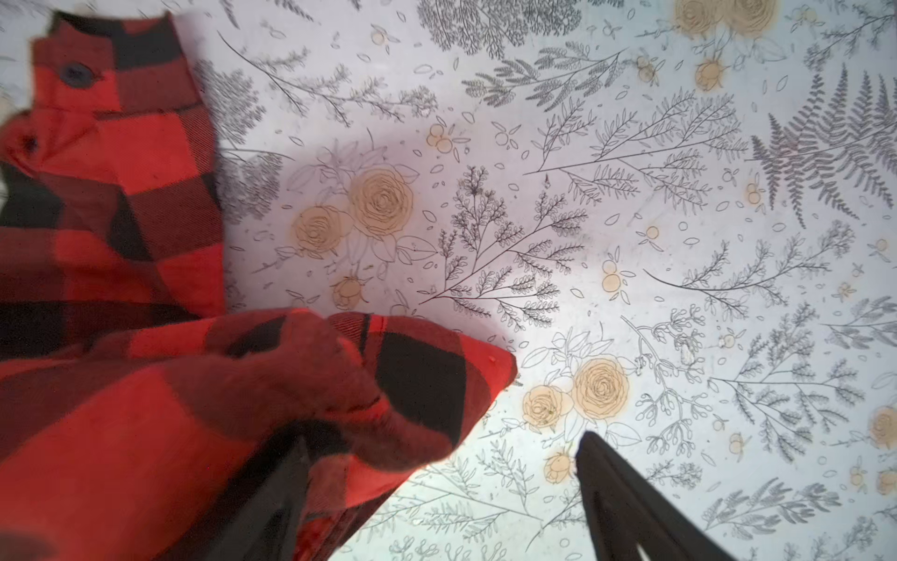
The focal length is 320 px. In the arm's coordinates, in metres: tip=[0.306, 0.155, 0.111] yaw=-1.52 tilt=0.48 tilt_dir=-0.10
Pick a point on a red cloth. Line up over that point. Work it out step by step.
Red cloth: pixel (126, 180)
Going straight down, the gripper lands at: (428, 360)
Error right in the image ~ -0.163 m
Error up in the image ~ 0.100 m
Image right, in the arm's axes = (cos(yaw), sin(yaw)) = (cos(-1.52), sin(-1.52)) = (0.051, -0.999)
Image up, in the arm's axes = (-sin(yaw), cos(yaw)) = (0.999, 0.051)
Move = error right * image right + error up * image up = -0.163 * (0.051, -0.999) + 0.100 * (0.999, 0.051) = (0.092, 0.168) m
Goal = tip + move = (0.306, 0.155) + (0.092, 0.168) = (0.398, 0.323) m
Distance to move = sqrt(0.092**2 + 0.168**2) = 0.192 m
Lined up to begin with (within 0.02 m)? 0.192 >= 0.02, so no
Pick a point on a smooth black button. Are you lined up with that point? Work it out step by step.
Smooth black button: pixel (76, 75)
Going straight down, the gripper lands at: (428, 360)
Error right in the image ~ -0.189 m
Error up in the image ~ 0.153 m
Image right, in the arm's axes = (cos(yaw), sin(yaw)) = (cos(-1.52), sin(-1.52)) = (0.051, -0.999)
Image up, in the arm's axes = (-sin(yaw), cos(yaw)) = (0.999, 0.051)
Move = error right * image right + error up * image up = -0.189 * (0.051, -0.999) + 0.153 * (0.999, 0.051) = (0.143, 0.197) m
Goal = tip + move = (0.306, 0.155) + (0.143, 0.197) = (0.449, 0.352) m
Distance to move = sqrt(0.143**2 + 0.197**2) = 0.243 m
Lined up (within 0.02 m)? 0.243 >= 0.02, so no
